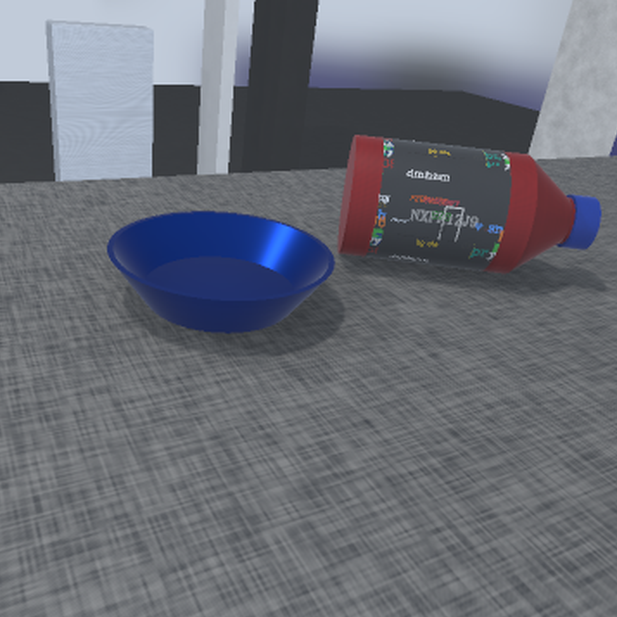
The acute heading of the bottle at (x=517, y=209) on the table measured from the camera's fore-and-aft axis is 88 deg.
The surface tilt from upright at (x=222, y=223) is 34 deg.
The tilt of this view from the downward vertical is 63 deg.
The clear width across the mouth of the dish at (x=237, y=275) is 101mm.
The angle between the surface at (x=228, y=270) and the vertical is 90 deg.
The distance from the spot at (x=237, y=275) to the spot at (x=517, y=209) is 149mm.
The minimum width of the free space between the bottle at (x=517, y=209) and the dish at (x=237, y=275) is 23mm.
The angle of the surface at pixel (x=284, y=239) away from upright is 34 deg.
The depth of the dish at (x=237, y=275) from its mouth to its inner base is 20mm.
